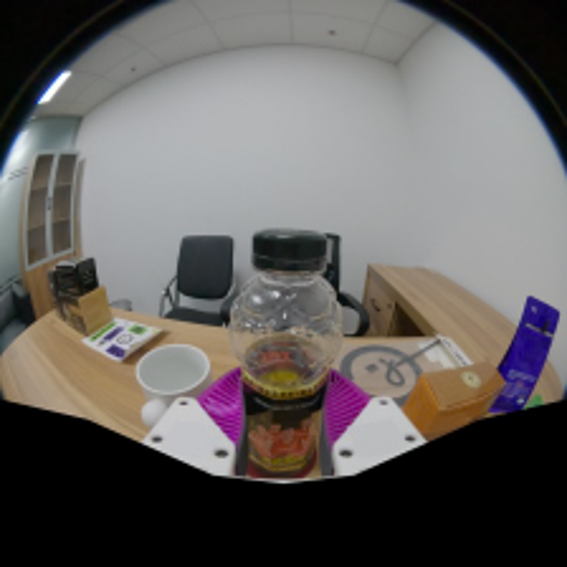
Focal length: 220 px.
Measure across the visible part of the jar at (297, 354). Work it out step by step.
True span ≈ 4.9 cm
Opposite edges: (236, 354), (335, 354)
Apparent span = 335 - 236 = 99 px
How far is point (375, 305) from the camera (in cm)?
99.7
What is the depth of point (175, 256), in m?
1.57
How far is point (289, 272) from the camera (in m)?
0.10
